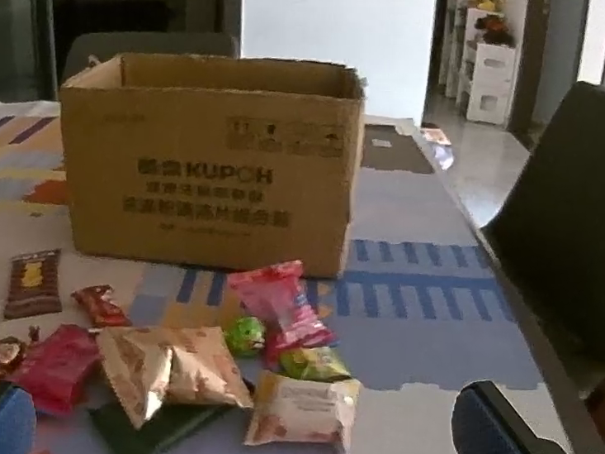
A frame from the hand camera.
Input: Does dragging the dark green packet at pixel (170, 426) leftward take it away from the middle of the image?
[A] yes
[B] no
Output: A
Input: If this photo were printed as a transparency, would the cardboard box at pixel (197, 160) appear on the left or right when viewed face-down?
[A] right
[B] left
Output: A
